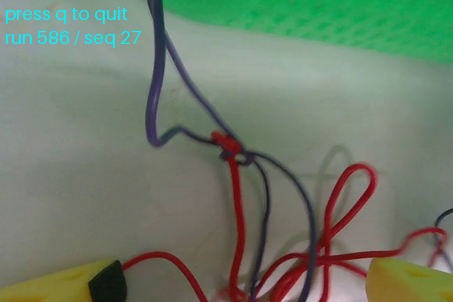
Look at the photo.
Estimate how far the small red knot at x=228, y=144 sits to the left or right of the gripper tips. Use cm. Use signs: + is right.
-0.5
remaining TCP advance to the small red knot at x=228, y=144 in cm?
3.1
